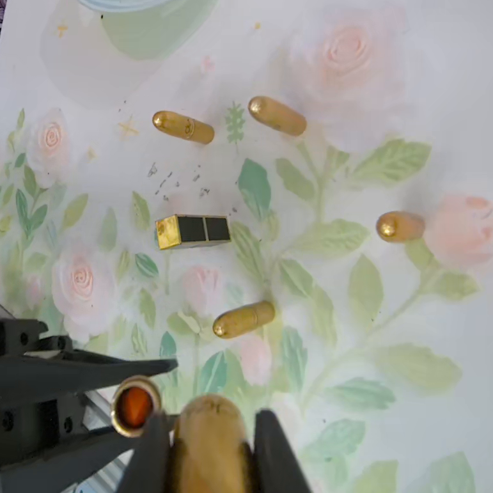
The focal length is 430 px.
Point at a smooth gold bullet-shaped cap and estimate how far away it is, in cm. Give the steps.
Location: (210, 475)
Endpoints: (173, 472), (250, 472)
Size in the image = 250 - 173 = 77 px
Actual size ≈ 1.4 cm
Distance = focal length * actual size / size in the image = 430 * 1.4 / 77 = 7.8 cm
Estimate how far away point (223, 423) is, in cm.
8.7
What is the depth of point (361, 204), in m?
0.333
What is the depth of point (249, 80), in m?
0.398
